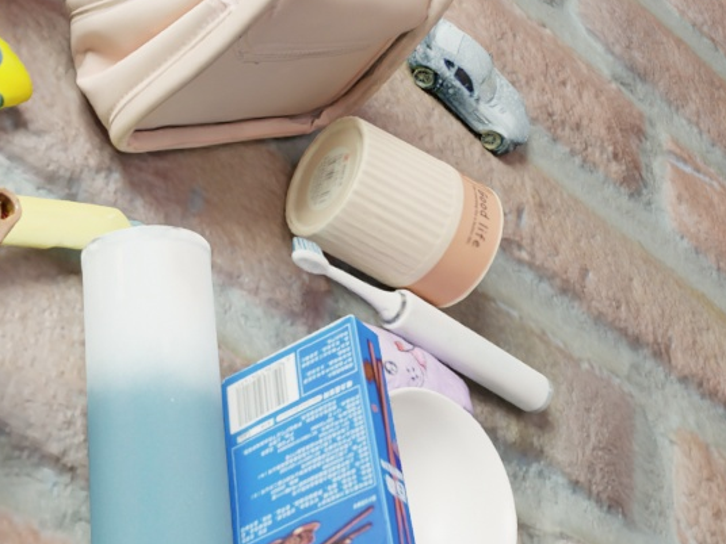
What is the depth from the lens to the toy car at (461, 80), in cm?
90.2
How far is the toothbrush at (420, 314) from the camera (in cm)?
74.6
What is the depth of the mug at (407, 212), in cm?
75.5
